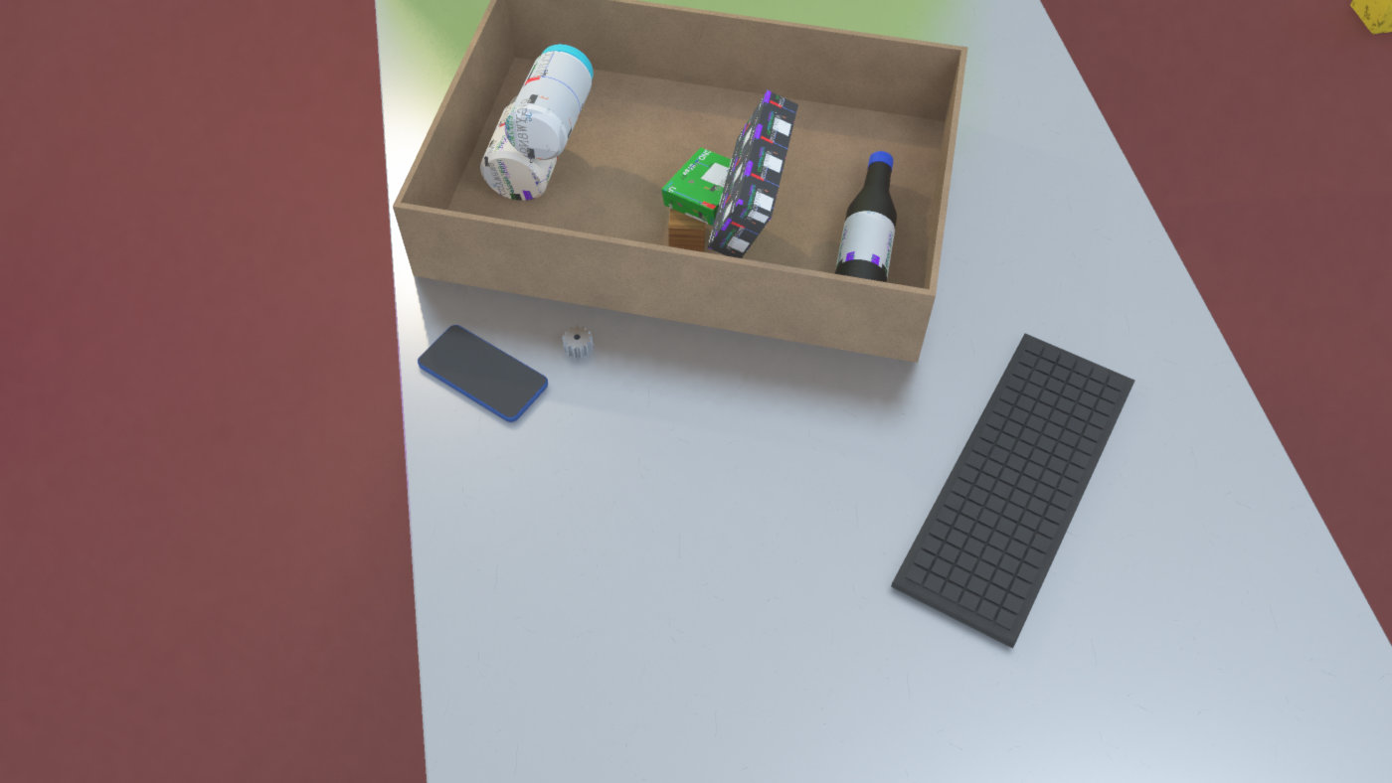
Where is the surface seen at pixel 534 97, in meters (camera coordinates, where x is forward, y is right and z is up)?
(1.378, -0.185, 0.336)

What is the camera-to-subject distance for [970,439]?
4.225 ft

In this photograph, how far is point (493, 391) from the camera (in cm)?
132.7

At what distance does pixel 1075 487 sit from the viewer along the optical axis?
1252 mm

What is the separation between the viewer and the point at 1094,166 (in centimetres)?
153.5

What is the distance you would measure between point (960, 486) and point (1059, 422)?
0.459 ft

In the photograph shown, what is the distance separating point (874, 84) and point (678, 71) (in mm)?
260

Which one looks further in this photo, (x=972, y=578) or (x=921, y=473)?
(x=921, y=473)

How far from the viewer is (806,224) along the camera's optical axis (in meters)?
1.47

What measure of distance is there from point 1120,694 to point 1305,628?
20.7 centimetres

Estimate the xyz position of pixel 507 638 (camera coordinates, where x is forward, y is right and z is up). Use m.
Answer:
(1.175, -0.184, -0.241)

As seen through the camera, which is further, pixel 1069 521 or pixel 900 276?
pixel 900 276

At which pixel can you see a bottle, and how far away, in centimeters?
(869, 225), 139.3 centimeters

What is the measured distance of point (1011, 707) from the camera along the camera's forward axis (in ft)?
3.73

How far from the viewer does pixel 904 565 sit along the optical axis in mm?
1204

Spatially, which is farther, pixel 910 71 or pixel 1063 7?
pixel 1063 7

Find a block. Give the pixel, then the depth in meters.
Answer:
(686, 232), 1.418 meters

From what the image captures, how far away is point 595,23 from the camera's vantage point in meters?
1.56

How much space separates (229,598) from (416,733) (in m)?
0.42
